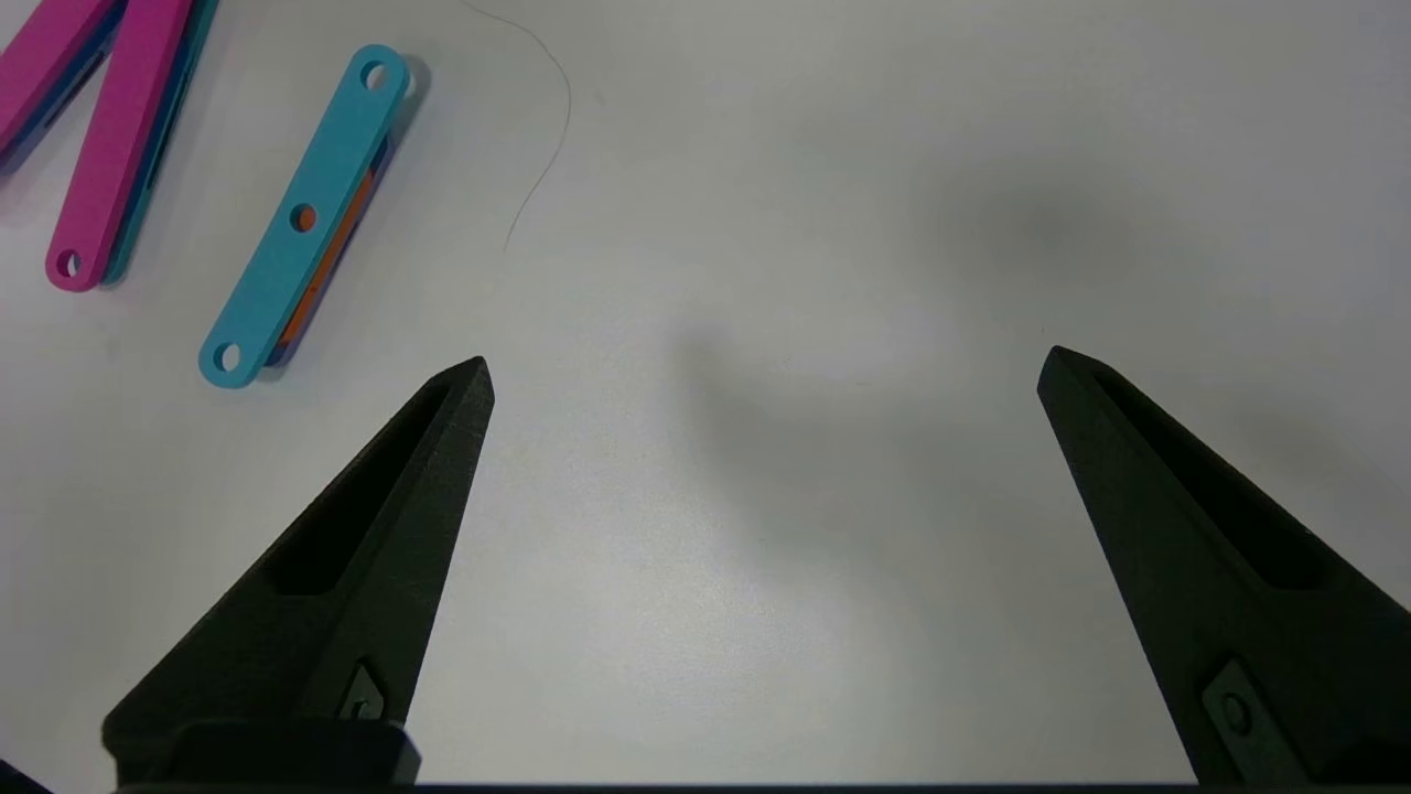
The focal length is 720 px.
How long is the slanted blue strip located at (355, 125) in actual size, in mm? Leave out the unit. 117
